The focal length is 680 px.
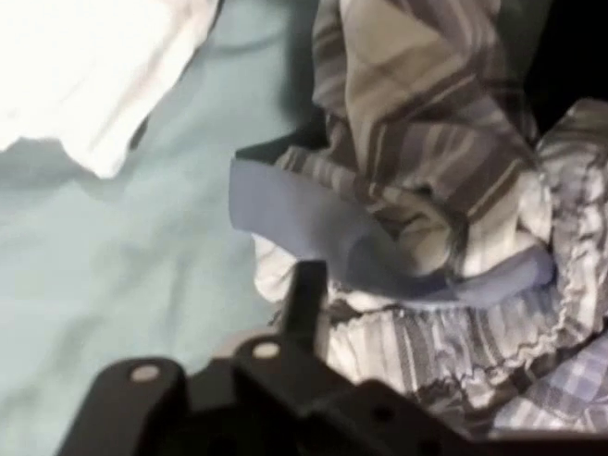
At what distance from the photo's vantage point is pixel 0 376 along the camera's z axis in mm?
404

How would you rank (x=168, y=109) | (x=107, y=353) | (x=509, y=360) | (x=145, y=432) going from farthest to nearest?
(x=107, y=353) > (x=168, y=109) > (x=509, y=360) > (x=145, y=432)

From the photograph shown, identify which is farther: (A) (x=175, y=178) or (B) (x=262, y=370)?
(A) (x=175, y=178)

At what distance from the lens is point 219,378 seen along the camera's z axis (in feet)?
0.387

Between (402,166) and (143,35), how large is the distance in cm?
10.6

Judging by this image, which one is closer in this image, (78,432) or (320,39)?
(78,432)

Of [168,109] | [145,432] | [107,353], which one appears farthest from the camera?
[107,353]

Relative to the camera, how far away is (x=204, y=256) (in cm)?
36.2

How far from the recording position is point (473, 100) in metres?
0.253

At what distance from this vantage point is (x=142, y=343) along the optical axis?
387 mm

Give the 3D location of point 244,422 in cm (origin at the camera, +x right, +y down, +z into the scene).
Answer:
(-1.0, 3.2, 11.6)

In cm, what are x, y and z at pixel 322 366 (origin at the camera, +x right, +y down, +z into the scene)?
(0.3, 2.3, 11.2)

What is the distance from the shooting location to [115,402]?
10.5cm

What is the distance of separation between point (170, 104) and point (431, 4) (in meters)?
0.132

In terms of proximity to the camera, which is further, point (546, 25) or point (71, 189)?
point (71, 189)

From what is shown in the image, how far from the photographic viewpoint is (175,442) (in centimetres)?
10.9

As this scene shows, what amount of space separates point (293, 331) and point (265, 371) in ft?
0.055

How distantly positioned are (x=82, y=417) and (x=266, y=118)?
23.6cm

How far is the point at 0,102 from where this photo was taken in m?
0.265

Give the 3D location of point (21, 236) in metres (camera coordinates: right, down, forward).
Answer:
(-0.143, 0.004, 0.371)

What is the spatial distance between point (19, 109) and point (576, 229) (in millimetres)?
208

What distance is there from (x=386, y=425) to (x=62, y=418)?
36.4 centimetres

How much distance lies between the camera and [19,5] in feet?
0.796
